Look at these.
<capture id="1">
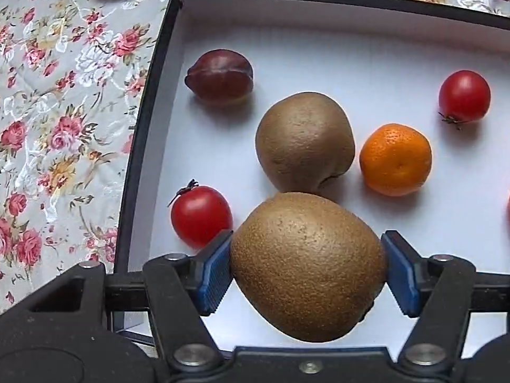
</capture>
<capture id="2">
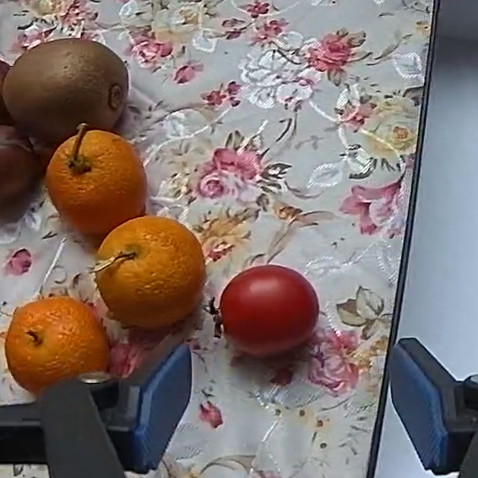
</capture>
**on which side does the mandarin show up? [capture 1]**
Right

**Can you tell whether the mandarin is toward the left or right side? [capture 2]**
Left

